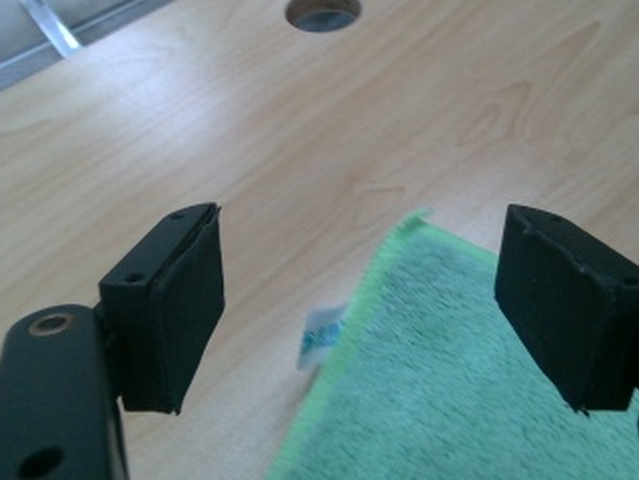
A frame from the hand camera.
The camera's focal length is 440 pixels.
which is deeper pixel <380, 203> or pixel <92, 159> The farther one is pixel <92, 159>.
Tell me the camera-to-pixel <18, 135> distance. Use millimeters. 240 millimeters from the camera.
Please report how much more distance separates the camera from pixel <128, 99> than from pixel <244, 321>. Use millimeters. It's 74 millimeters farther away.
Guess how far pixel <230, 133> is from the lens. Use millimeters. Somewhere near 226 millimeters.
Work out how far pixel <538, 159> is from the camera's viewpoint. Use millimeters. About 200 millimeters from the camera.
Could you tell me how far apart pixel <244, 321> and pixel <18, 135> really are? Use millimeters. Approximately 174 millimeters.
